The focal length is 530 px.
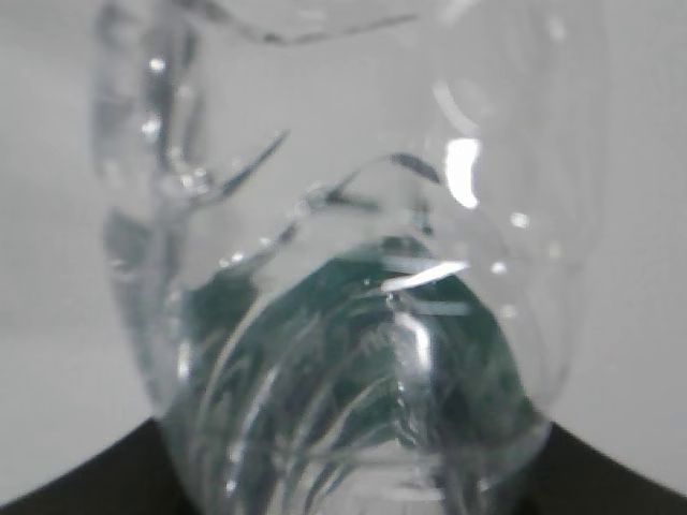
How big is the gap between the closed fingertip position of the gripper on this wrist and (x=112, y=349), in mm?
298

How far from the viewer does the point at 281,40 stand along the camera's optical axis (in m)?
0.320

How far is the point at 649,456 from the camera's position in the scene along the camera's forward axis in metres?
0.362

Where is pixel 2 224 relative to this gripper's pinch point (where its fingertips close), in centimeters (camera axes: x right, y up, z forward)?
(-18.2, 3.3, 16.3)

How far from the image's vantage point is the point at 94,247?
1.107ft

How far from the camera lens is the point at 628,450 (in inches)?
14.32

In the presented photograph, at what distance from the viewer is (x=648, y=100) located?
0.347 meters

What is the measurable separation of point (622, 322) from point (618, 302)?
1.4cm

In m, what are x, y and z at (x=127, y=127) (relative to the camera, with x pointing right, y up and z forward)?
(-0.132, 0.067, 0.319)

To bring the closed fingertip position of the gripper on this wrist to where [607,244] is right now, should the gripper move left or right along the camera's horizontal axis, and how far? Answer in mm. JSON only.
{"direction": "right", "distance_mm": 176}

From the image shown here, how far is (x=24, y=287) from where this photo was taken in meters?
0.302

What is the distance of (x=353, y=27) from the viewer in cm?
32.7

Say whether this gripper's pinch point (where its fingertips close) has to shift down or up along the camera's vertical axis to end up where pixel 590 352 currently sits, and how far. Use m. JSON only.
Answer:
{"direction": "down", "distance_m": 0.053}

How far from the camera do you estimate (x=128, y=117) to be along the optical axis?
31.9 cm

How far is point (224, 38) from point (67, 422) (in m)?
0.265

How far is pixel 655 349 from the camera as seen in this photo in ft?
1.167

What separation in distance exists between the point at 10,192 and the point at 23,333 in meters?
0.083

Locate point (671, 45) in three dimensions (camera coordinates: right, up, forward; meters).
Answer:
(0.209, 0.124, 0.341)

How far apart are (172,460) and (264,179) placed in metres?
0.256

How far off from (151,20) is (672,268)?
1.191ft

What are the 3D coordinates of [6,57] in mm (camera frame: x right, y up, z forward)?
(-172, 92, 269)

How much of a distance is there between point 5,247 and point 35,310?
44mm
